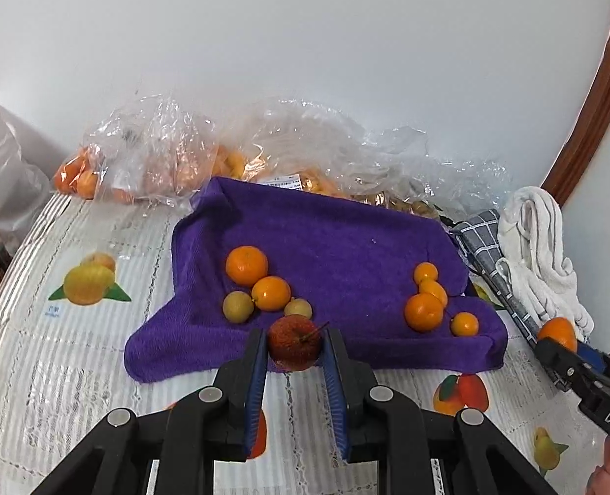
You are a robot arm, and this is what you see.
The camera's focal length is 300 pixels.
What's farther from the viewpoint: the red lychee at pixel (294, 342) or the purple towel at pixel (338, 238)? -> The purple towel
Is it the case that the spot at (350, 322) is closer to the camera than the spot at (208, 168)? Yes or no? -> Yes
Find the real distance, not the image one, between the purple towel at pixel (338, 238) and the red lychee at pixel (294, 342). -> 27.8 cm
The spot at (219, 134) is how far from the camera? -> 37.4 cm
